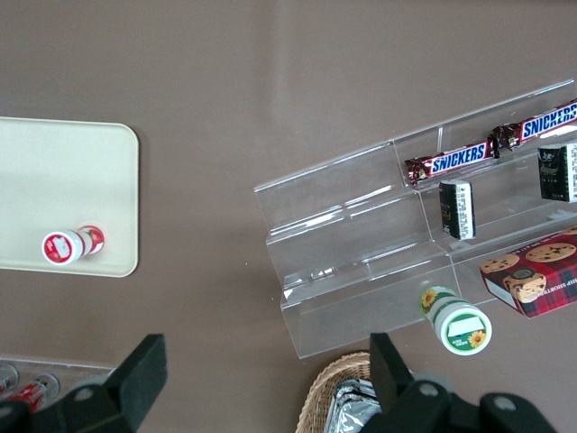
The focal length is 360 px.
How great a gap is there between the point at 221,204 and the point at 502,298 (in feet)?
1.375

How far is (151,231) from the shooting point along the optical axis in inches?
23.99

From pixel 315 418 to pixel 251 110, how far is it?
21.03 inches

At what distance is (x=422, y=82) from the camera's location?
0.557m

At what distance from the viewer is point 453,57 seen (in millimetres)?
552

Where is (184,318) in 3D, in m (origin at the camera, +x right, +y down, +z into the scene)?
(-0.193, 0.185, 0.631)

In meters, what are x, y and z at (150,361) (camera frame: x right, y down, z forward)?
(-0.051, 0.052, 0.127)

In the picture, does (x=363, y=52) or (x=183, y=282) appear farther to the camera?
(x=183, y=282)

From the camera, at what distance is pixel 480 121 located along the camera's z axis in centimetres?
56.0

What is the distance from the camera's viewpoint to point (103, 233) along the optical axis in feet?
2.007

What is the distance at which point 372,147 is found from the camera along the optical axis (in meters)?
0.569

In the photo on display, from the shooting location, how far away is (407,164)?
21.13 inches

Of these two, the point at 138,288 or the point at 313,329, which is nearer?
the point at 313,329

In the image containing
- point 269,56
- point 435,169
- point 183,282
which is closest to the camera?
point 435,169

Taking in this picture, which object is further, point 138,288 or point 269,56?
point 138,288

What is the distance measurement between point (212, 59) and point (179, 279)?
1.204 feet

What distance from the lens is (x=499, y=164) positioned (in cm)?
55.2

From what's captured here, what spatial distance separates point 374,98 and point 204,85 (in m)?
0.270

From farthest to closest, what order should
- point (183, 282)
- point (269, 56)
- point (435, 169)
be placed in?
point (183, 282), point (269, 56), point (435, 169)

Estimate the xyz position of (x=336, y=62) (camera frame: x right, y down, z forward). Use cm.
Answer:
(6.6, -23.5, 55.6)

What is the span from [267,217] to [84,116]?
0.342 metres

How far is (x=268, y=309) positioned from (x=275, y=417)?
0.665 ft

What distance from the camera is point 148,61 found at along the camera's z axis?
569mm
